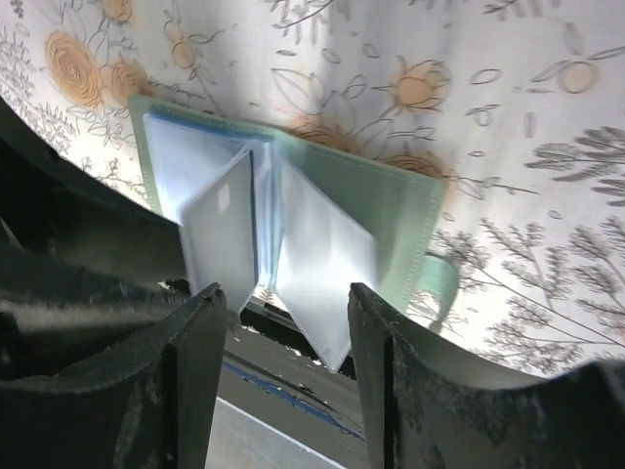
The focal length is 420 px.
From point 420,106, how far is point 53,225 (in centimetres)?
14.3

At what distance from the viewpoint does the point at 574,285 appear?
17.0 centimetres

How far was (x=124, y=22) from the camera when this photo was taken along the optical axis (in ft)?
0.620

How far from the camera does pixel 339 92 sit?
16.5 cm

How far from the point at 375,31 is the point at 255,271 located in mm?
136

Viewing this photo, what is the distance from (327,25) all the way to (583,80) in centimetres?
8.4

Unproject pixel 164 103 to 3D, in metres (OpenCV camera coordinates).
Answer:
(-0.073, -0.065, 0.205)

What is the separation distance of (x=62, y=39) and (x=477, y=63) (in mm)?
201

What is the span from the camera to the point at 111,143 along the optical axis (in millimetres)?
241

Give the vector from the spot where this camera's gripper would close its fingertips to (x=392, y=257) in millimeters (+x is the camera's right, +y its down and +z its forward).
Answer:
(45, -9, 48)

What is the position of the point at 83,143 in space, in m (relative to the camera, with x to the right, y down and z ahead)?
(-0.142, -0.056, 0.253)

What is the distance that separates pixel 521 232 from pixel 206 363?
0.416ft

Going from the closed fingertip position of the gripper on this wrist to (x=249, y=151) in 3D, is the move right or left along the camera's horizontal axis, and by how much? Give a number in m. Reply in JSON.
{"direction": "left", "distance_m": 0.020}

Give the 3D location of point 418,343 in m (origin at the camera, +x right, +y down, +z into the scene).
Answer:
(0.023, 0.023, 0.092)

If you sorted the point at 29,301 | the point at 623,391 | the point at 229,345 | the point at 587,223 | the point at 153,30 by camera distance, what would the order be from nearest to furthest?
1. the point at 623,391
2. the point at 29,301
3. the point at 587,223
4. the point at 153,30
5. the point at 229,345

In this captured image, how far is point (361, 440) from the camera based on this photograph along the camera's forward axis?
30.4 centimetres

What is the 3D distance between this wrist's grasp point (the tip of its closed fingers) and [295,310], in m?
0.091

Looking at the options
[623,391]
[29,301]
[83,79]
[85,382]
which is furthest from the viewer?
[83,79]

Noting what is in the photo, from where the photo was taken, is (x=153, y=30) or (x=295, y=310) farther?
(x=295, y=310)

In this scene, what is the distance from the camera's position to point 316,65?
0.534 feet

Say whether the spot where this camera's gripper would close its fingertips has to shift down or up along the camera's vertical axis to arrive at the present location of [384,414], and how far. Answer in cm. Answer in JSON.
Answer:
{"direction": "down", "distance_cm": 2.1}

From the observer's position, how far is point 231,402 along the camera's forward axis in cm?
36.6

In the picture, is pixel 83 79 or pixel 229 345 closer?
pixel 83 79

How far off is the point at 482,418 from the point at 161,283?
0.175 metres

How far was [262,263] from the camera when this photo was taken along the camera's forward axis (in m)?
0.235

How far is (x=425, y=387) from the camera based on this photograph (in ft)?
0.224

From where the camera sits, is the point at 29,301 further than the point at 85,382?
Yes
